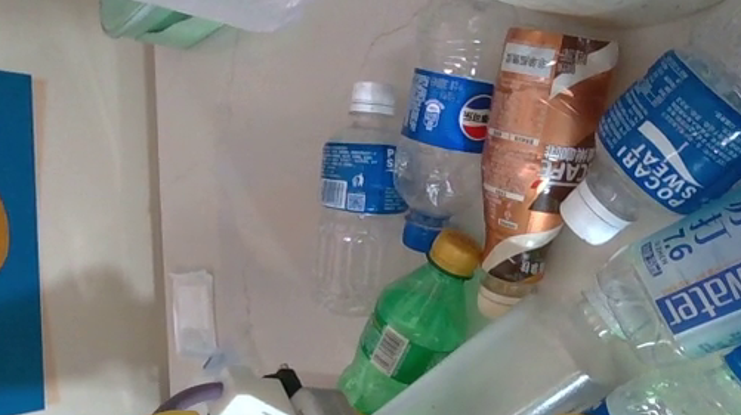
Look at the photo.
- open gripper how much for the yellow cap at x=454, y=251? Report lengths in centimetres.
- 3.0 centimetres.
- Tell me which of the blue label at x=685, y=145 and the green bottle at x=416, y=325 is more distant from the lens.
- The green bottle.
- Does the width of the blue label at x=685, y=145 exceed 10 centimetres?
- Nope.
